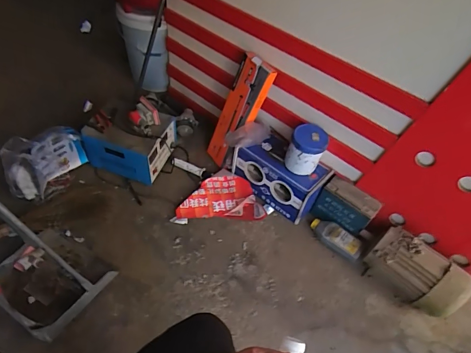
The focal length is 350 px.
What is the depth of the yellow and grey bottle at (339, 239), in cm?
123.7
